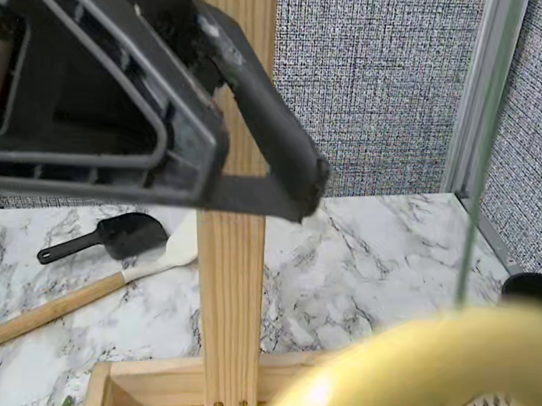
Operator: Looking at this photo, is the spot at pixel (194, 363) or the spot at pixel (364, 151) farther from where the picture was taken?
Robot: The spot at pixel (364, 151) is further.
Operator: Estimate how far the spot at pixel (177, 108) lies from the spot at pixel (203, 179) in the physical scene.
Robot: About 16 millimeters.
Operator: How far is the spot at pixel (364, 151) away from the spot at pixel (194, 363)?
Robot: approx 458 millimeters
Operator: How far does the spot at pixel (177, 108) lie from the point of view of this shot?
Robot: Roughly 117 millimeters from the viewpoint.
Operator: Determine whether the spot at pixel (347, 144) or the spot at pixel (203, 179) is closer to the camera.
Robot: The spot at pixel (203, 179) is closer to the camera.
